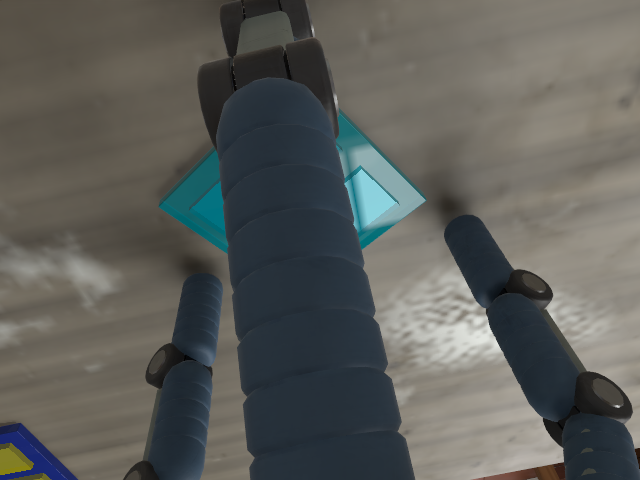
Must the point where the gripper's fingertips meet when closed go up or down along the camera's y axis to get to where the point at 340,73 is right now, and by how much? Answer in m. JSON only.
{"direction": "up", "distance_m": 0.041}

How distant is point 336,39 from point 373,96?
23mm

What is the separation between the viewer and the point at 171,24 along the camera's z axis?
14.7cm

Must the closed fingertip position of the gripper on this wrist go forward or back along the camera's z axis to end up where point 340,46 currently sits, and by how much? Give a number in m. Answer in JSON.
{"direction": "back", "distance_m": 0.020}

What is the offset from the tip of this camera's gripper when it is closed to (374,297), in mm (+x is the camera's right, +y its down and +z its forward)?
(25, 38, 48)

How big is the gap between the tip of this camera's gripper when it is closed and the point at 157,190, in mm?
58

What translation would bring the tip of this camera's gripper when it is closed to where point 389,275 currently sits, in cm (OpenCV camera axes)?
(3.1, 2.8, 4.1)

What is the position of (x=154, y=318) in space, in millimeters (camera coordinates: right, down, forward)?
(-72, 34, 219)

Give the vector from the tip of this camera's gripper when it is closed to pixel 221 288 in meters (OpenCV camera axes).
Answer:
(-0.038, 0.032, 0.022)

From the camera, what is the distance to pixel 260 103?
6.1cm

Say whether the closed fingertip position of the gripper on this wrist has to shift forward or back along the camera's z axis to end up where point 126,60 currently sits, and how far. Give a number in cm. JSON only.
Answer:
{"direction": "back", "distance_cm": 2.3}

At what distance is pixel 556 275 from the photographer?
0.742 feet

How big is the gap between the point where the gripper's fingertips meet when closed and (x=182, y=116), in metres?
0.054

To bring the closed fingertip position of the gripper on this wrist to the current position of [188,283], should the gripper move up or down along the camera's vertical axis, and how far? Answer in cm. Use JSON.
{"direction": "down", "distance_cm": 2.9}

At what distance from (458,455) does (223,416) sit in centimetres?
15.3

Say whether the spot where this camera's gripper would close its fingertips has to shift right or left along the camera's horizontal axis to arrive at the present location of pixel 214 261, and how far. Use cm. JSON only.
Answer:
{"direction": "left", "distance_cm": 4.2}

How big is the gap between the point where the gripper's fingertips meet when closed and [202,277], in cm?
5.5

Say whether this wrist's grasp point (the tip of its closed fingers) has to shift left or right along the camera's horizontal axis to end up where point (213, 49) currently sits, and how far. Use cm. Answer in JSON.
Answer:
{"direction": "left", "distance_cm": 3.2}

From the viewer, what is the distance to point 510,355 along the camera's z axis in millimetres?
146

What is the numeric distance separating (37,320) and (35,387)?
0.047 m
